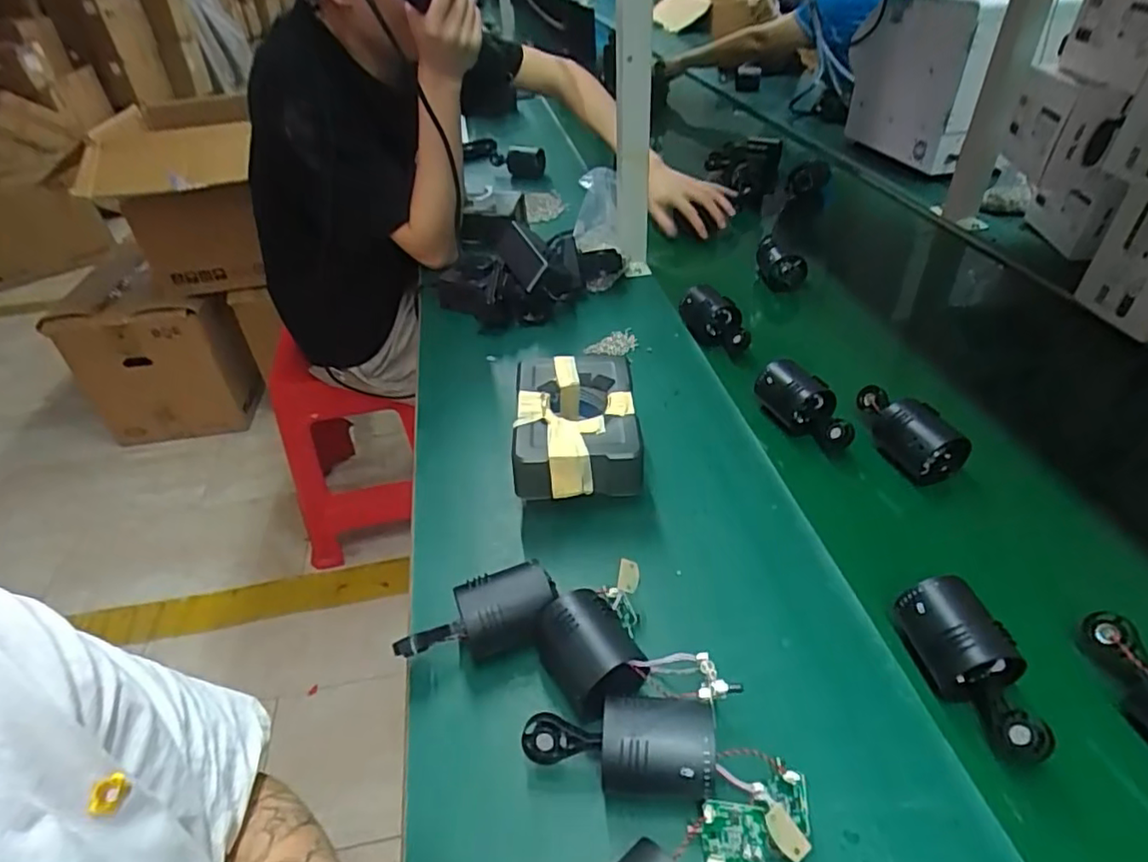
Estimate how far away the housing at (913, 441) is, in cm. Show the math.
Endpoints: (861, 389), (955, 473)
Physical size ≈ 12.5 cm
Apparent size = √((955 − 861)² + (473 − 389)²) = 126 px
Focal length ≈ 630 px
Depth = focal length × physical size ÷ apparent size = 630 × 12.5 ÷ 126 = 62.5 cm
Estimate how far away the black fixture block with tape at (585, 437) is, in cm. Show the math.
Endpoints: (575, 355), (575, 497)
Physical size ≈ 13.3 cm
Apparent size = 497 − 355 = 142 px
Depth = focal length × physical size ÷ apparent size = 630 × 13.3 ÷ 142 = 59.0 cm
